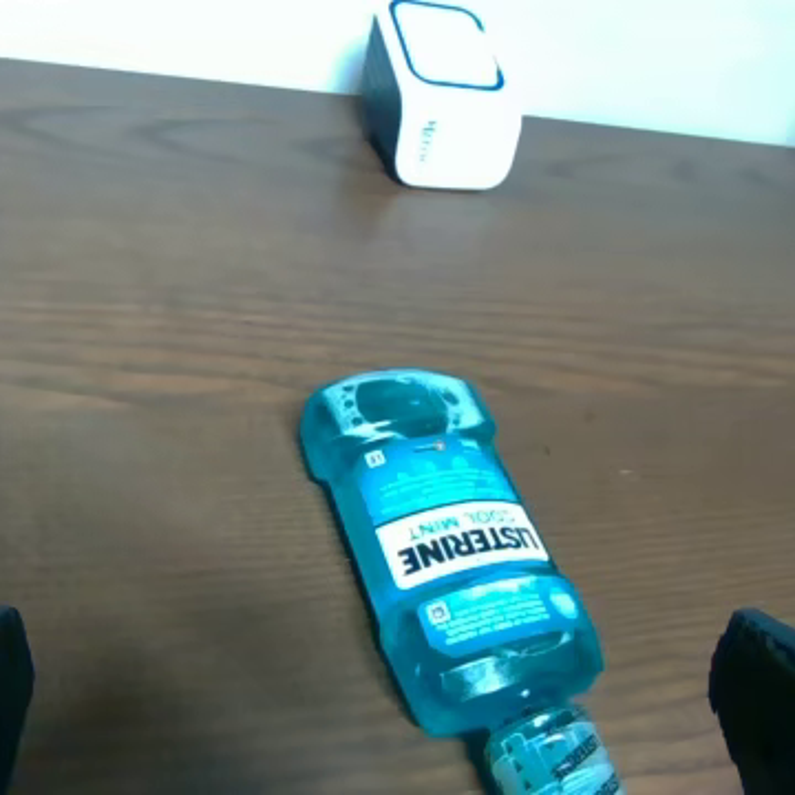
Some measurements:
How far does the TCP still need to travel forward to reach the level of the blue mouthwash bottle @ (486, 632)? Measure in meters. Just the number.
0.089

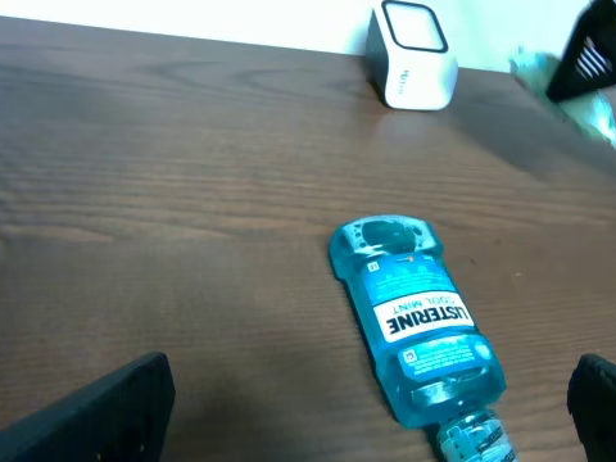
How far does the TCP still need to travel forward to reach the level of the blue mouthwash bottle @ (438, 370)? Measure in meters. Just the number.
0.088

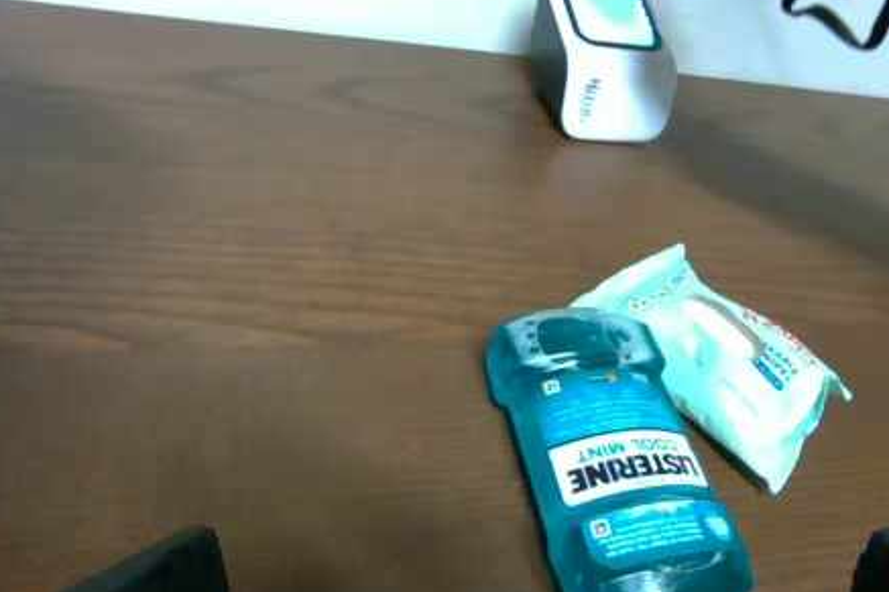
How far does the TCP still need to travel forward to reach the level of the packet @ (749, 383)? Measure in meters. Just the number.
0.178

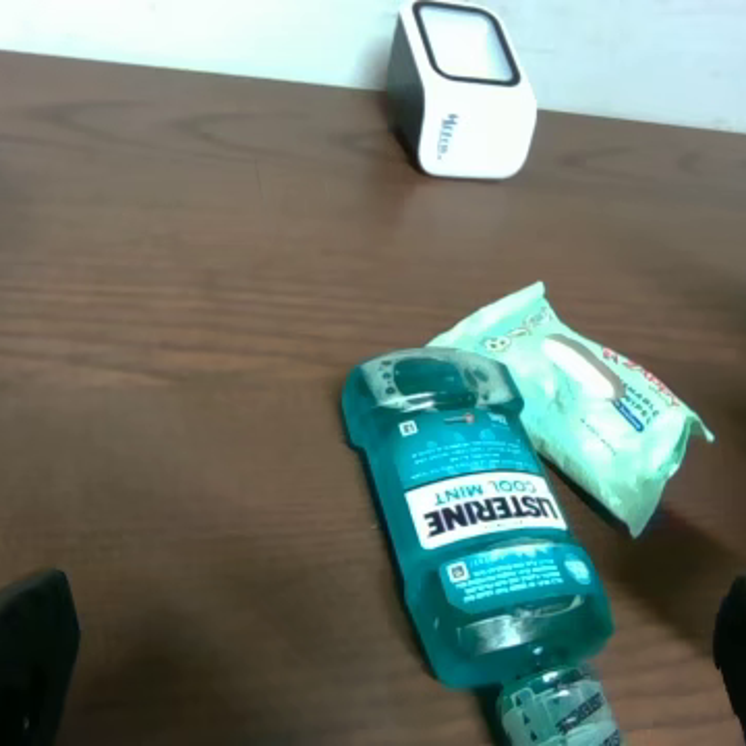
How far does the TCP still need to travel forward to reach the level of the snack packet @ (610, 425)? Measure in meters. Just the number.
0.177

